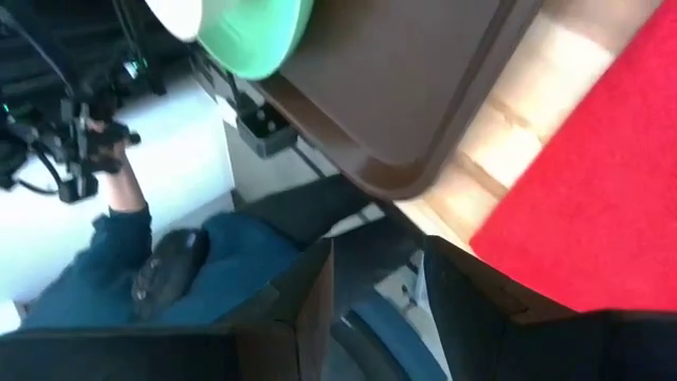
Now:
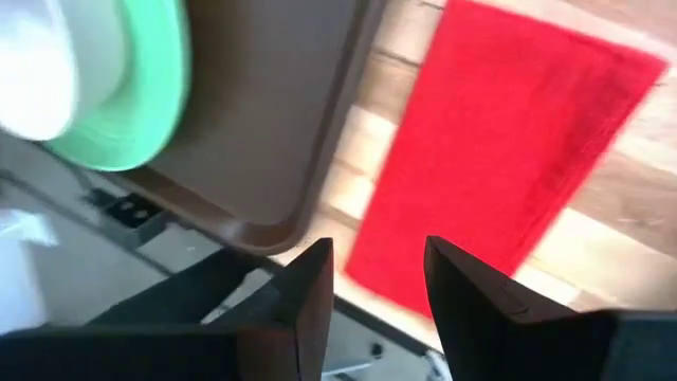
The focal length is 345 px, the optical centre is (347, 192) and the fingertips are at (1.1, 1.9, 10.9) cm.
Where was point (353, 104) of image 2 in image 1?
[539, 15]
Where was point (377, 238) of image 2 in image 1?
[523, 214]
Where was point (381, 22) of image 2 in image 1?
out of view
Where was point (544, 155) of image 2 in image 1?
out of view
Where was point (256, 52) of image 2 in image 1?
out of view
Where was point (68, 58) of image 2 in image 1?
out of view
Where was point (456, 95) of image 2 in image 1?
out of view
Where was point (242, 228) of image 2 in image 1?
[364, 161]
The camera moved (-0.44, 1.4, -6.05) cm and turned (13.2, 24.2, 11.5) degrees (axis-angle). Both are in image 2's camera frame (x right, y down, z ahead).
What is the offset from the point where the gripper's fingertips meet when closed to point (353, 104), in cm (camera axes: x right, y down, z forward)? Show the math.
In image 1: (539, 15)
Lens distortion: small
Corrected for the turn = (539, 15) rotated by (-13.2, -24.2, -11.5) degrees = (345, 104)
Parallax in x = 345 - 353 = -8 px, too small to triangulate
Depth by eye ≈ 23.0 cm
Right of the camera = (x - centre x) * depth / focal length = (353 - 347) * 23.0 / 345 = 0.4 cm
Down from the camera = (y - centre y) * depth / focal length = (104 - 192) * 23.0 / 345 = -5.9 cm
From the fingertips = (right, down, depth) - fingertips = (0.4, -5.9, 23.0) - (1.1, 1.9, 10.9) = (-0.7, -7.8, 12.1) cm
Between the fingers? no
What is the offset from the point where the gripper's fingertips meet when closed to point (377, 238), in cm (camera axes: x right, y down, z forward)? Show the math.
In image 1: (523, 214)
Lens distortion: small
Corrected for the turn = (523, 214) rotated by (-13.2, -24.2, -11.5) degrees = (375, 271)
Parallax in y = 271 - 238 = 33 px
Pixels from centre = 271 - 192 = 79 px
Depth = (focal length * move down - pixels from centre * move ahead) / parallax = (345 * 1.4 - 79 * (-6.05)) / 33 = (483 - (-477.95)) / 33 = 960.95 / 33 = 29.1 cm
Right of the camera = (x - centre x) * depth / focal length = (377 - 347) * 29.1 / 345 = 2.5 cm
Down from the camera = (y - centre y) * depth / focal length = (238 - 192) * 29.1 / 345 = 3.9 cm
From the fingertips = (right, down, depth) - fingertips = (2.5, 3.9, 29.1) - (1.1, 1.9, 10.9) = (1.4, 2.0, 18.2) cm
Between the fingers? no
